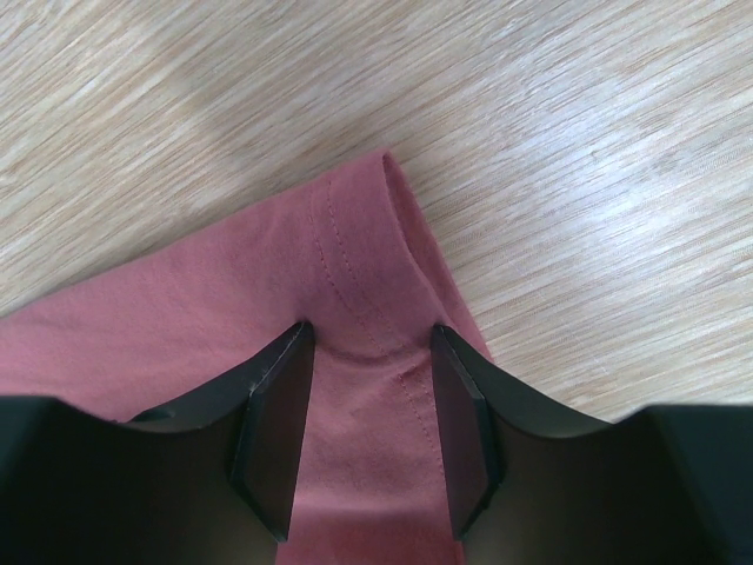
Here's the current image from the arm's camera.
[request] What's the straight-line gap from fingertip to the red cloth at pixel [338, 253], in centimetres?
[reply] I'd put it at 3 cm.
